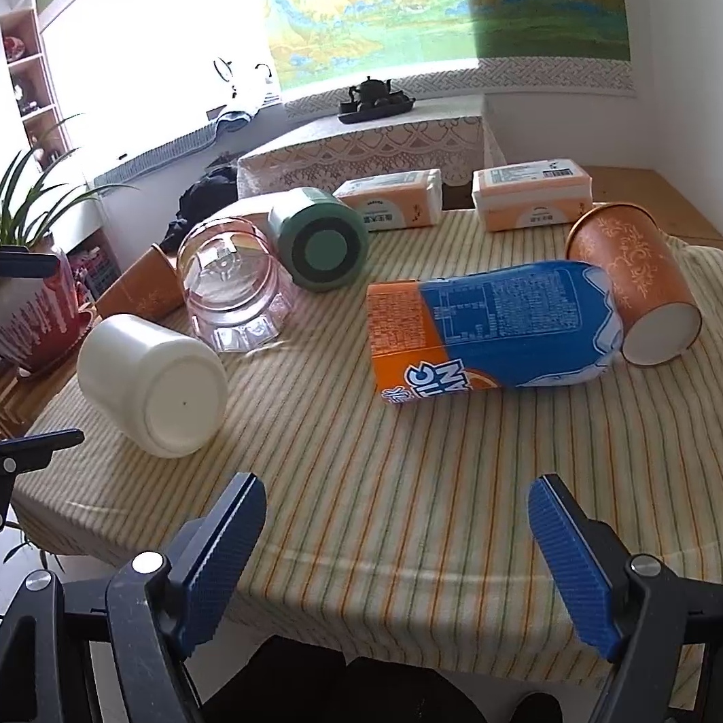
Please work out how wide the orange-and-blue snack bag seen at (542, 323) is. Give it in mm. Something like 58 mm.
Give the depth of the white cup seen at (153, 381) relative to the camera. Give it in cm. Looks like 19.3 cm.
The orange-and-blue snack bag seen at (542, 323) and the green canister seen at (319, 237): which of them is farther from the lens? The green canister, it's more distant.
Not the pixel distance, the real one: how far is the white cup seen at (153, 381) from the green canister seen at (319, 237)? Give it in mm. The distance is about 180 mm.
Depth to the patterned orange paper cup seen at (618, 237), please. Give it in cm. I'd say 21.4 cm.
